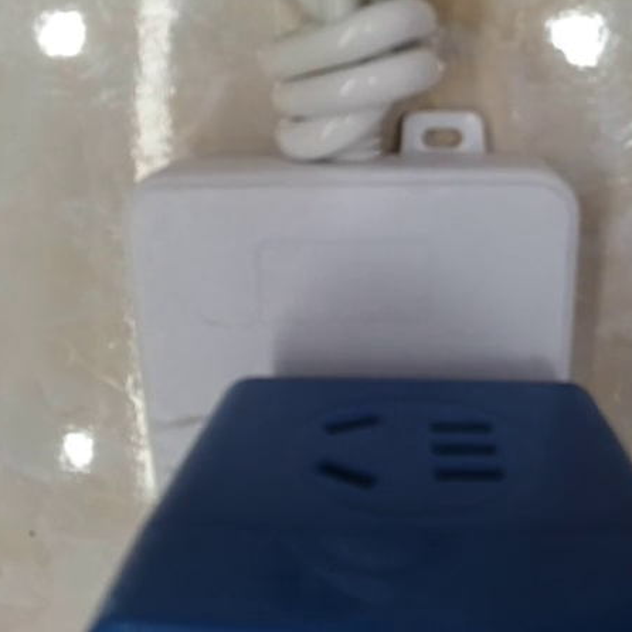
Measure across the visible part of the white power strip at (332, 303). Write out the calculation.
Actual span ≈ 7.6 cm
Edge pixels: (139, 327), (576, 273)
Span in pixels = sqrt((576 - 139)^2 + (327 - 273)^2) = 440 px
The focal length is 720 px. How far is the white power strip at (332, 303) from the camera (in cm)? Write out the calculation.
Distance from the camera = focal length * actual span / span in pixels = 720 * 7.6 / 440 = 12.4 cm
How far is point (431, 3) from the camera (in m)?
0.134
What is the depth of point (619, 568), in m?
0.064
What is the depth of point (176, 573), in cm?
6.5
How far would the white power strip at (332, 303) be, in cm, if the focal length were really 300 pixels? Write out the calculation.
Distance from the camera = focal length * actual span / span in pixels = 300 * 7.6 / 440 = 5.2 cm
